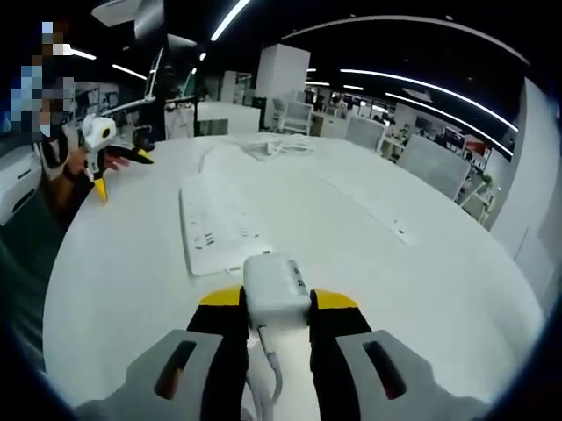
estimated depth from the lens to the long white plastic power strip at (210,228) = 203 mm
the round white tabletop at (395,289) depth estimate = 191 mm
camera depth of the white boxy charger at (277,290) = 97 mm
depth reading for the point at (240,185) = 367 mm
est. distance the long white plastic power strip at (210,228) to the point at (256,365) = 153 mm
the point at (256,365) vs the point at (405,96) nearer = the point at (256,365)
